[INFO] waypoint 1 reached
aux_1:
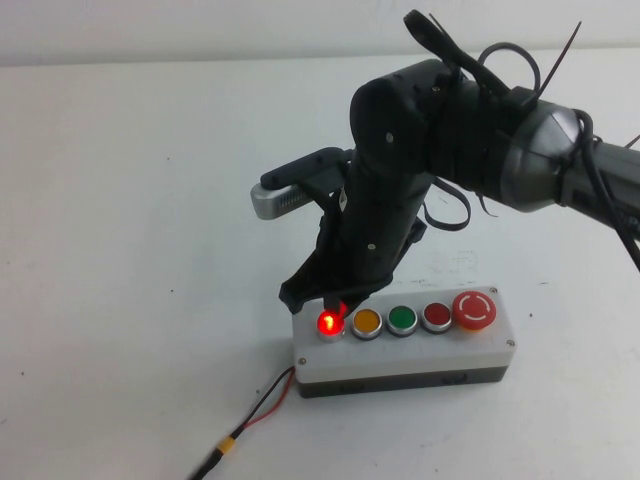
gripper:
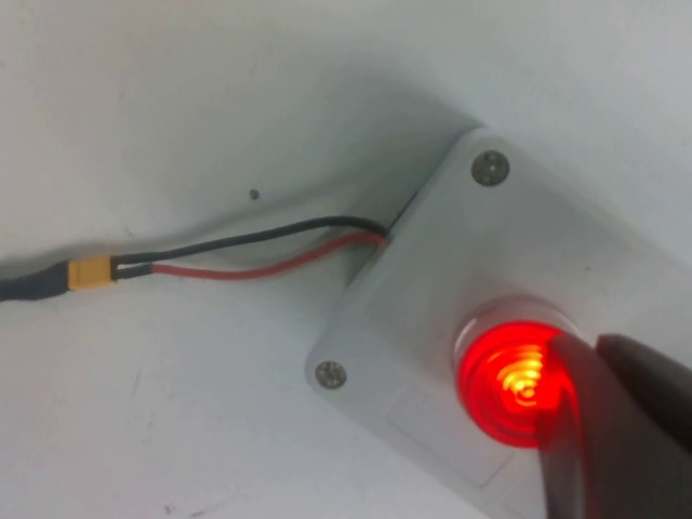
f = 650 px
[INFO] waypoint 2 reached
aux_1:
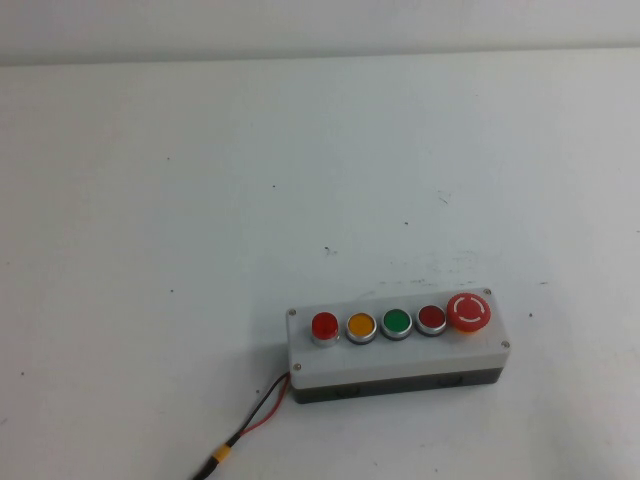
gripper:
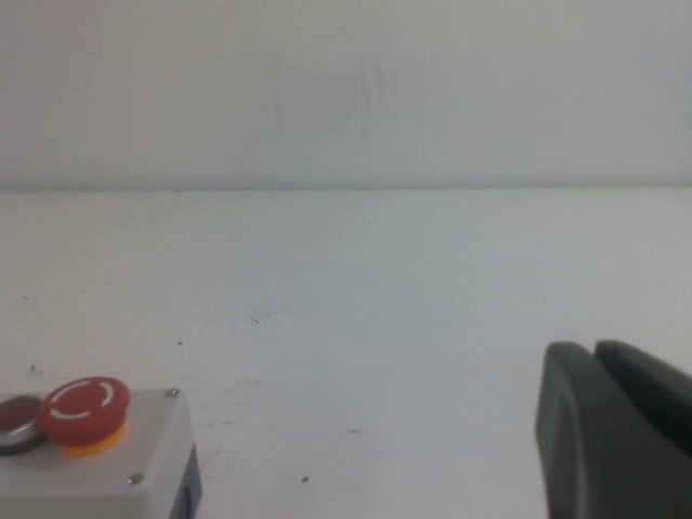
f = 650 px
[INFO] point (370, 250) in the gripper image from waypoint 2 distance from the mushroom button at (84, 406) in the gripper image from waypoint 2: 37.5 centimetres
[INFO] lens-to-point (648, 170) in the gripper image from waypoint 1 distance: 19.4 centimetres
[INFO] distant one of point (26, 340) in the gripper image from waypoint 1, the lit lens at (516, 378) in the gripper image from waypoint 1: point (26, 340) in the gripper image from waypoint 1
